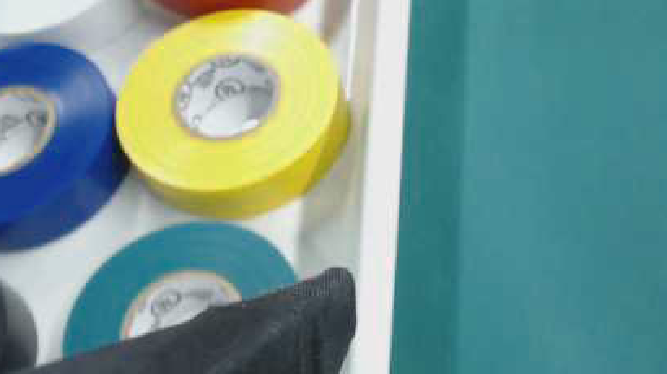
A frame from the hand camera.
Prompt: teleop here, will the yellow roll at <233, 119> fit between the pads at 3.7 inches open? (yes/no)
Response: yes

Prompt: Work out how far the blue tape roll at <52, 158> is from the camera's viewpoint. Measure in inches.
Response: 13.3 inches

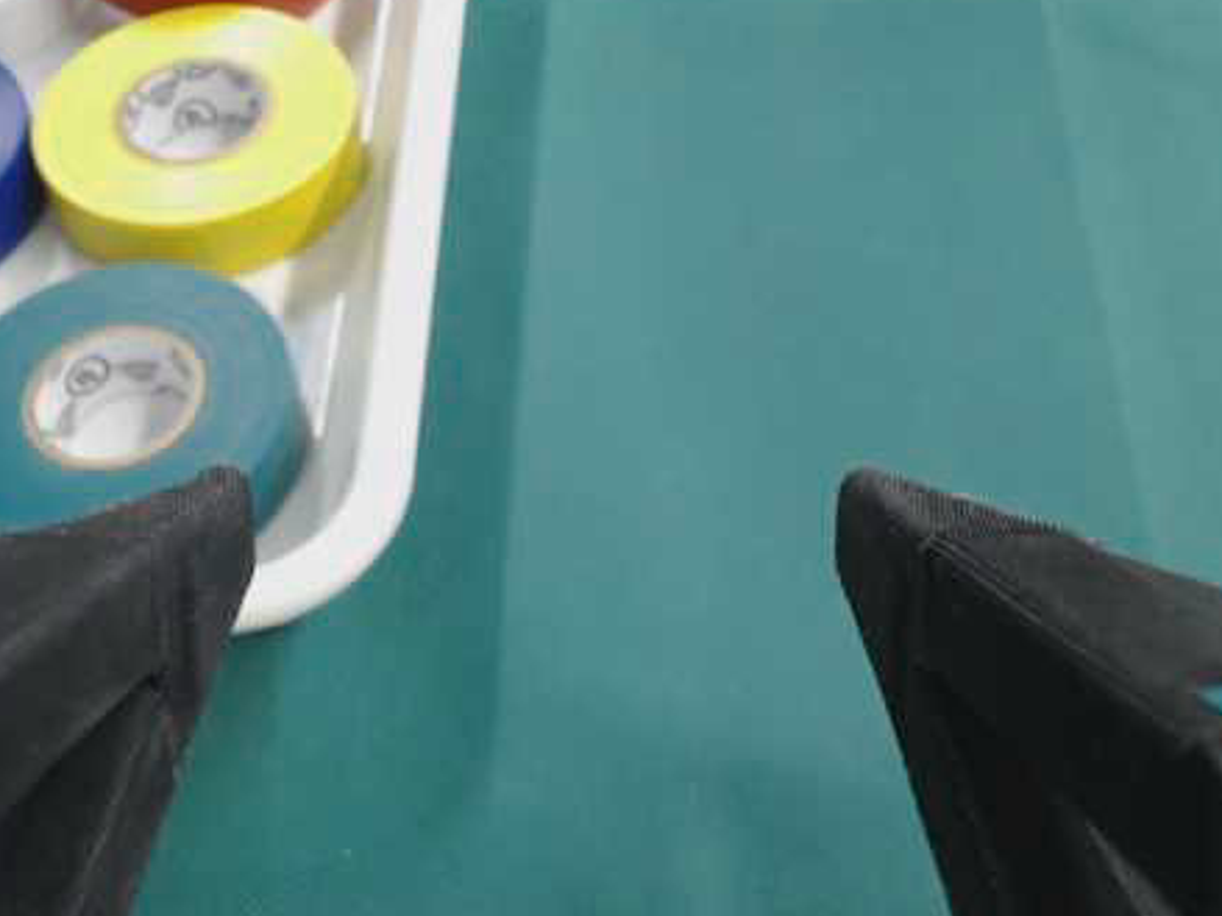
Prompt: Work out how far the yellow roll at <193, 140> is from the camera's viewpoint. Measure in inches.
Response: 16.5 inches

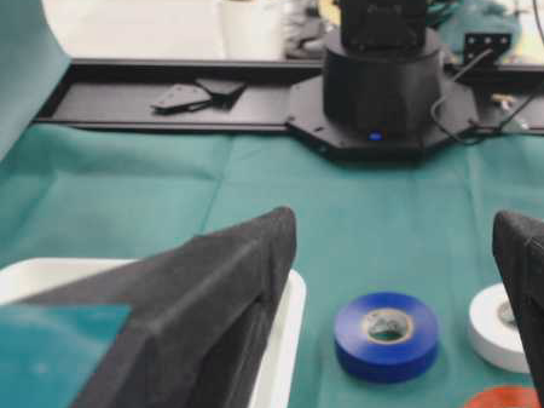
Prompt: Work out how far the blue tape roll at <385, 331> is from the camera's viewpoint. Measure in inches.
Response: 21.6 inches

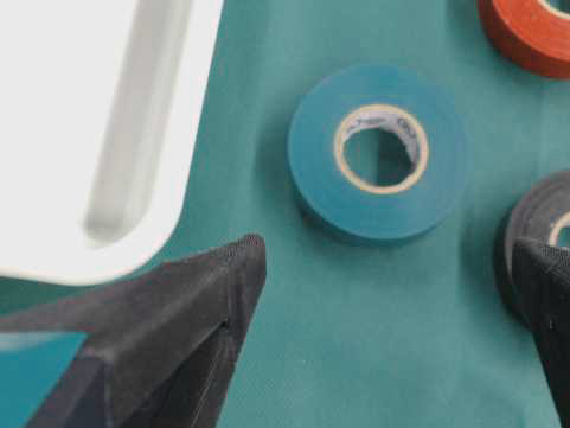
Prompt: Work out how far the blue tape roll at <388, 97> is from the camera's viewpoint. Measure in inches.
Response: 11.7 inches

